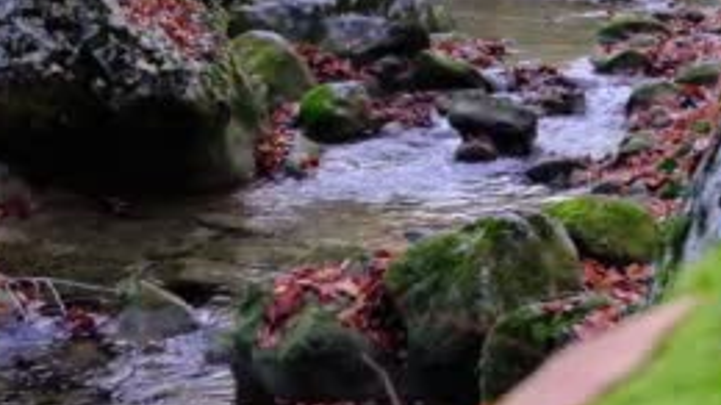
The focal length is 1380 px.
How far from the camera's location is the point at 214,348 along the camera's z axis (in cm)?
853

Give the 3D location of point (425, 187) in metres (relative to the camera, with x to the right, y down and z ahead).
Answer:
(0.56, -0.13, 11.73)

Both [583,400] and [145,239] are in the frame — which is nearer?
[583,400]

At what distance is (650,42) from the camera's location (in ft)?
54.3

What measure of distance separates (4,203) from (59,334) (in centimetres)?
273

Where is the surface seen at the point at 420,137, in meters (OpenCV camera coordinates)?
(0.58, -0.63, 13.32)

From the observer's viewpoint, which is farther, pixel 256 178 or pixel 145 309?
pixel 256 178

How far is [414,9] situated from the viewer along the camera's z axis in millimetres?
15939

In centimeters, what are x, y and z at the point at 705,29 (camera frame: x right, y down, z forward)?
(446, -225, 1754)

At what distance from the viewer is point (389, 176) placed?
12.1 meters

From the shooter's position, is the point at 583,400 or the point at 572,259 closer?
the point at 583,400

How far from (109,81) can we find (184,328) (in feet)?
10.0

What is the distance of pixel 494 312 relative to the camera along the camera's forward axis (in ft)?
24.3

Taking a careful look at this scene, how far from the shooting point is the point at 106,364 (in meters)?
8.50

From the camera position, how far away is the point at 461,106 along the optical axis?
12.9 metres

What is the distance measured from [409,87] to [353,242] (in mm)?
4796

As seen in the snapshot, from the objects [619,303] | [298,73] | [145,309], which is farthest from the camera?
[298,73]

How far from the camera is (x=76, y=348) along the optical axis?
878 centimetres

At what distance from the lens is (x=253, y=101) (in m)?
12.7

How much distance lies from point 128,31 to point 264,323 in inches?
159

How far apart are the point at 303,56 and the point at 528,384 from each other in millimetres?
14315

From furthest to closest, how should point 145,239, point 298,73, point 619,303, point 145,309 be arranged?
1. point 298,73
2. point 145,239
3. point 145,309
4. point 619,303

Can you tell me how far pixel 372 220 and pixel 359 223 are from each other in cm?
13
